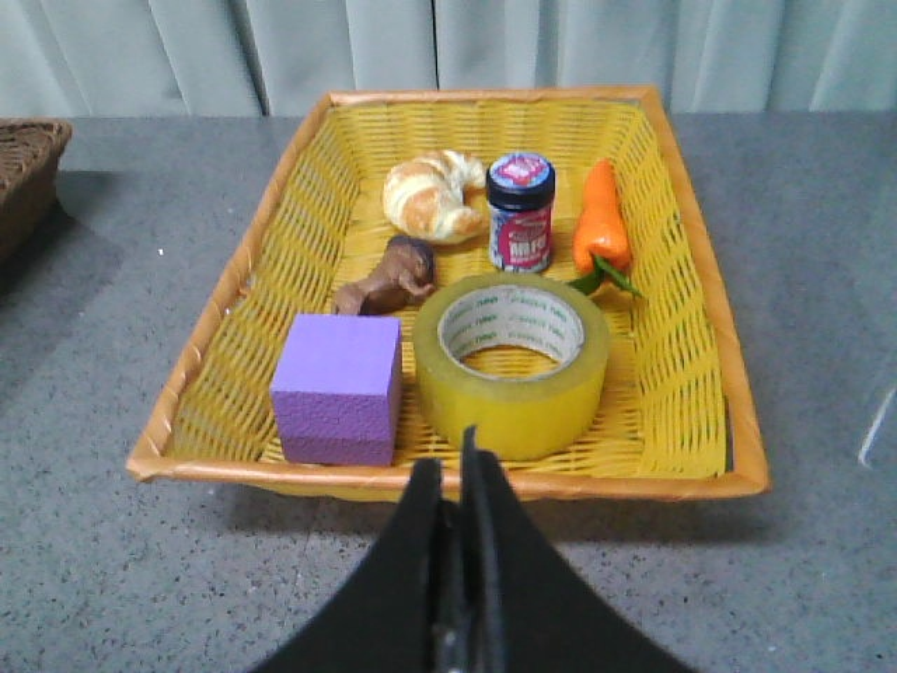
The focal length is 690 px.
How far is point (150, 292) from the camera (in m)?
0.53
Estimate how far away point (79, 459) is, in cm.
41.1
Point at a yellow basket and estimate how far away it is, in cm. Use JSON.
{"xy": [674, 435], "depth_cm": 36.1}
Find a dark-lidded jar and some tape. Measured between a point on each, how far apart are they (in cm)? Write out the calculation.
Dark-lidded jar: pixel (522, 175), depth ≈ 46.3 cm
Tape: pixel (530, 417), depth ≈ 35.3 cm
Difference across the image ≈ 14.7 cm
Depth difference = 46.3 - 35.3 = 11.0 cm
Straight-line distance = √(difference across the image² + depth difference²) = √(14.7² + 11.0²) = 18.4 cm
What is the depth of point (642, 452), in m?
0.38
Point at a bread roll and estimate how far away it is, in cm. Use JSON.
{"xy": [425, 188], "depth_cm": 51.5}
